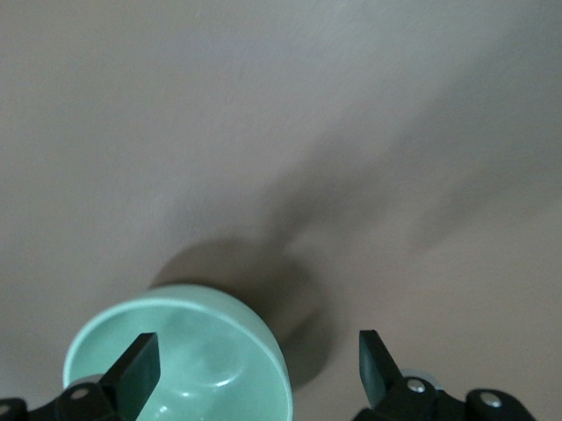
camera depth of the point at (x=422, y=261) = 21.6 centimetres
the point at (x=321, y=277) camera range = 22.3 centimetres
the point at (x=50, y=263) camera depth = 23.3 centimetres
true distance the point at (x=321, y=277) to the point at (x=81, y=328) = 17.8 centimetres
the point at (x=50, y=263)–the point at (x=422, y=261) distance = 25.1 centimetres
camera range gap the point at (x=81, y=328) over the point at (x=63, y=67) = 4.5 centimetres
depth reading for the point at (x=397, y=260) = 21.7 centimetres
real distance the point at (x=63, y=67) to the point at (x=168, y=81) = 6.4 centimetres
